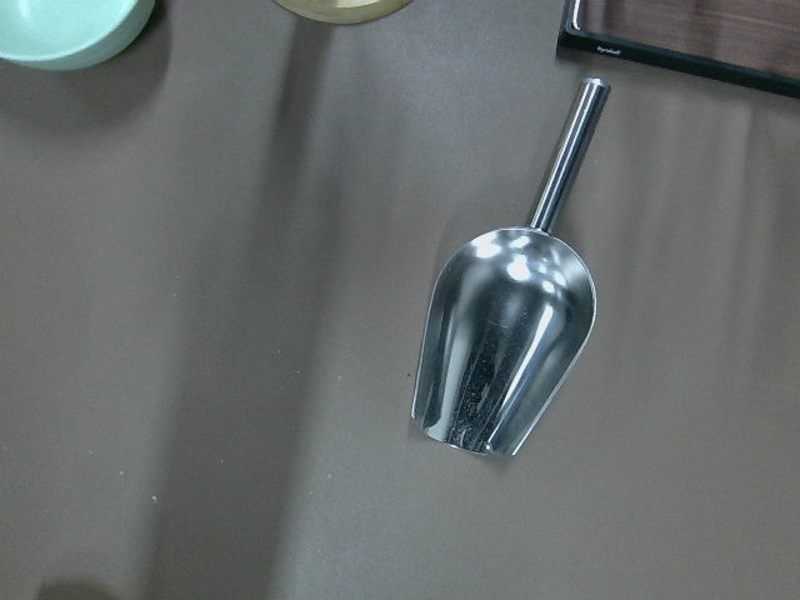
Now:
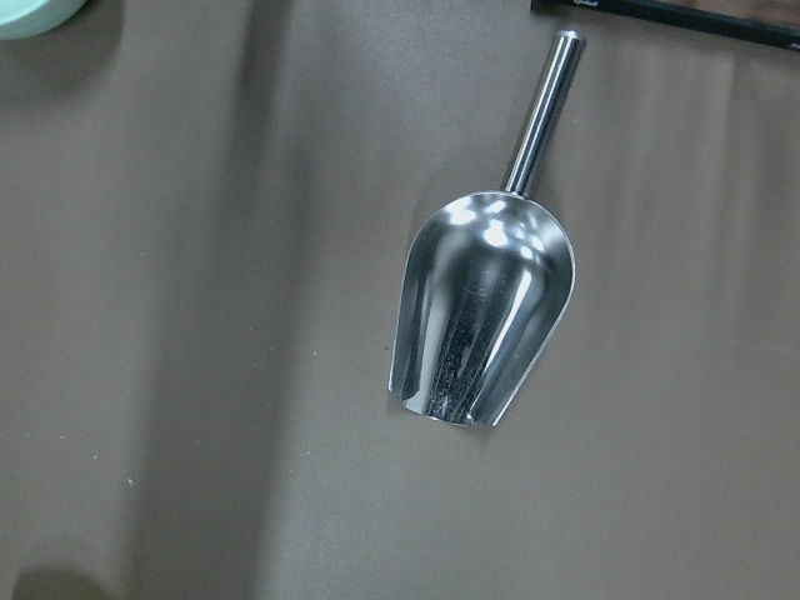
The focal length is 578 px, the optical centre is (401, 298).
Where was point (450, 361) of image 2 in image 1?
[471, 391]
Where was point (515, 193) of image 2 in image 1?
[540, 229]
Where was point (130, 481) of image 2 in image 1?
[154, 498]
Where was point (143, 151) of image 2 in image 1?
[182, 179]
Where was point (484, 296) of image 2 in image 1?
[505, 328]
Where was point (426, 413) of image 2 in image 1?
[446, 440]
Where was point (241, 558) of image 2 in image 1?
[259, 578]
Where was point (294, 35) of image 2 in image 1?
[330, 74]
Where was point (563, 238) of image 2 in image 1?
[585, 274]
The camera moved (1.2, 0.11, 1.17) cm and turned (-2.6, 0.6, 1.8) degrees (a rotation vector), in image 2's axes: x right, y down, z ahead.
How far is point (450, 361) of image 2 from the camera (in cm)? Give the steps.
Match in image 1: (471, 391)
Lens distortion: small
With the camera's turn undone = (471, 391) rotated by (2.6, -0.6, -1.8) degrees = (467, 362)
Disparity in x = 467 − 450 = 17 px
Pixels from centre = 467 − 401 = 66 px
Depth = (focal length × move right − pixels from centre × move ahead) ÷ disparity = (578 × 1.2 − 66 × 1.17) ÷ 17 = (693.6 − 77.22) ÷ 17 = 616.38 ÷ 17 = 36.3 cm
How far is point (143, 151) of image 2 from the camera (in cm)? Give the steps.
Match in image 1: (182, 179)
Lens distortion: small
With the camera's turn undone = (182, 179) rotated by (2.6, -0.6, -1.8) degrees = (169, 158)
Disparity in x = 169 − 143 = 26 px
Pixels from centre = 169 − 401 = -232 px
Depth = (focal length × move right − pixels from centre × move ahead) ÷ disparity = (578 × 1.2 − (-232) × 1.17) ÷ 26 = (693.6 − (-271.44)) ÷ 26 = 965.04 ÷ 26 = 37.1 cm
